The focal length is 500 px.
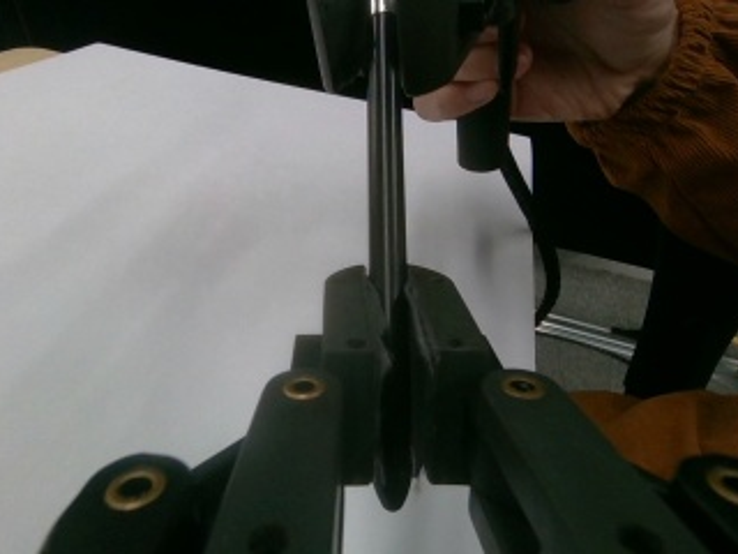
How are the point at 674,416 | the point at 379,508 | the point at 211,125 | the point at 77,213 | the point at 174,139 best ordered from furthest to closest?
the point at 211,125, the point at 174,139, the point at 674,416, the point at 77,213, the point at 379,508

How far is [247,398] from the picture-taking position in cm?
21.1

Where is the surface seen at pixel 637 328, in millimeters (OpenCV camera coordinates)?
(724, 141, 1396)

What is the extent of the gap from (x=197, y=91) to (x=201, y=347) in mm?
344

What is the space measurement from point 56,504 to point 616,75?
29.3 centimetres

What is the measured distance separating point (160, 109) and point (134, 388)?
314 millimetres

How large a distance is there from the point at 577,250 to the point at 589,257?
0.175 m

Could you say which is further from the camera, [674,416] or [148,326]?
[674,416]

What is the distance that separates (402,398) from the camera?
93 mm

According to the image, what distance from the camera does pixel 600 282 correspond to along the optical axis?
1543 millimetres

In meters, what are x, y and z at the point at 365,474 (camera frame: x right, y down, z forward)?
(-0.001, 0.030, 0.076)

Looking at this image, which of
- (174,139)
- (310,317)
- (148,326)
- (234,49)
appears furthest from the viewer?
(234,49)

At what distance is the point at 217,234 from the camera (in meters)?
0.302

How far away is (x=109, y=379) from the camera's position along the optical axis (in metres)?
0.206

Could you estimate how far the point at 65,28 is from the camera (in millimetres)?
1144

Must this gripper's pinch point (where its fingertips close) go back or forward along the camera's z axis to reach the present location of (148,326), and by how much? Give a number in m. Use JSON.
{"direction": "forward", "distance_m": 0.119}

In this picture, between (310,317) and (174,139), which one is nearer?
(310,317)

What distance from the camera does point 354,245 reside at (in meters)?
0.317

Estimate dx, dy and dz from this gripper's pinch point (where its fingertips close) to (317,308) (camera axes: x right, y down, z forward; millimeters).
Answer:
(-30, 9, 151)

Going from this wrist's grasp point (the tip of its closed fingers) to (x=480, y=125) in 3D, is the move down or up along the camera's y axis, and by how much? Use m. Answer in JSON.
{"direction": "up", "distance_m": 0.082}

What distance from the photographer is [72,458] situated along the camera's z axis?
0.176m

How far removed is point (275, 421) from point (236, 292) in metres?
0.210

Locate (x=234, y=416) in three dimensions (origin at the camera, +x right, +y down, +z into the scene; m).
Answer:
(-0.056, 0.058, 0.203)

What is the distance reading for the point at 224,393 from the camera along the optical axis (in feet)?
0.693

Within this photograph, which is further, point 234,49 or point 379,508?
point 234,49

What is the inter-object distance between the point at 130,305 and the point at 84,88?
31.1cm

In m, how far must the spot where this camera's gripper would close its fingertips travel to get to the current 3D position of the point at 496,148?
0.178
